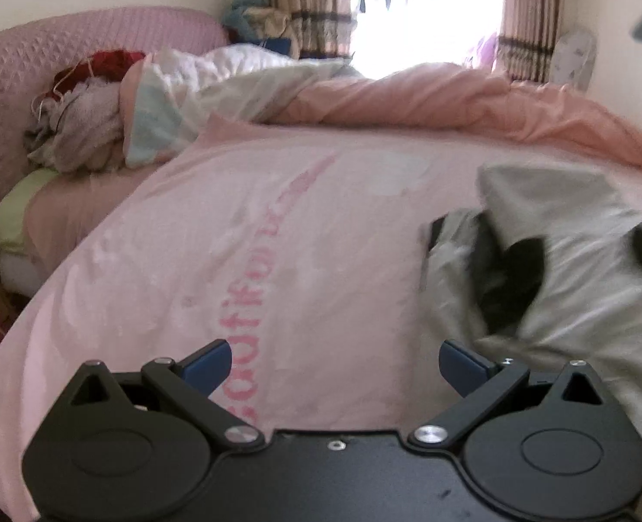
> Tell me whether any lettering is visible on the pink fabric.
Yes, there is a line of darker pink lettering on the fabric.
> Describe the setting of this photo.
It is a bedroom with a bright window and plaid curtains in the background.
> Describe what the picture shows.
A black gripper with two dark blue-tipped fingers faces a bed covered in rumpled pink bedding, with a shiny grey-and-black piece of fabric on the right and a heap of cloth items on the left.
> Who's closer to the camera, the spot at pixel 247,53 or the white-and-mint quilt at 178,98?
white-and-mint quilt at 178,98
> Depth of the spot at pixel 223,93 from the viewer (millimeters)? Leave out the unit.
692
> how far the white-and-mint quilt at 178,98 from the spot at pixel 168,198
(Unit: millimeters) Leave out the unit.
363
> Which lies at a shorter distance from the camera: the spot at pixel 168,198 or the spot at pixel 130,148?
spot at pixel 168,198
